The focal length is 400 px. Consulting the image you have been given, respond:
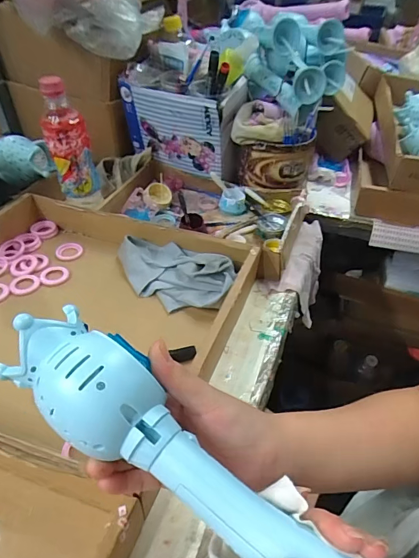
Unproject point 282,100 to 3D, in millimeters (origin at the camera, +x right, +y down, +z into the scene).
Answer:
(120, -290, 654)

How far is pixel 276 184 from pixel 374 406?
43.3 cm

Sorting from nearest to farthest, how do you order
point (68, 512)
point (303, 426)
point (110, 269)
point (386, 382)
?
point (303, 426) < point (68, 512) < point (110, 269) < point (386, 382)

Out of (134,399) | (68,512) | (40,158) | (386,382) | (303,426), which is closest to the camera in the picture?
(134,399)

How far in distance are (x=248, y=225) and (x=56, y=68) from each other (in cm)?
39.7

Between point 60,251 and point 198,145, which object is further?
point 198,145

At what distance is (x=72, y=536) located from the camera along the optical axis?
313 mm

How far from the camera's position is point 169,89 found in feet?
2.074

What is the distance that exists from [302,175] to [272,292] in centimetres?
25.8

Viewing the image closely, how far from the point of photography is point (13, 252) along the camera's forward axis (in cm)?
59.1

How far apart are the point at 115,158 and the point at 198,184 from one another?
0.151m

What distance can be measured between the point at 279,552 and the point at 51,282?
1.484 ft

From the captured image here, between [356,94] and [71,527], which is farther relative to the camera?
[356,94]

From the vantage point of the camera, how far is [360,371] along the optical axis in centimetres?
98.6

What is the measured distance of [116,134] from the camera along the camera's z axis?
28.28 inches

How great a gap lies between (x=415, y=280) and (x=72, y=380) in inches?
33.22

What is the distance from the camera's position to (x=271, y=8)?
118.1cm

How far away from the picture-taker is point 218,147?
2.173 feet

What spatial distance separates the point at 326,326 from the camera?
0.960 m

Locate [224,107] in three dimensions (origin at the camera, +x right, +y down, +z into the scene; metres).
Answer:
(0.024, -0.261, 0.617)

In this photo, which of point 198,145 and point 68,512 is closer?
point 68,512

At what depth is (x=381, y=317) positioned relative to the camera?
874 mm

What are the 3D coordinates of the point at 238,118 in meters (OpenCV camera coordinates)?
(0.048, -0.257, 0.646)
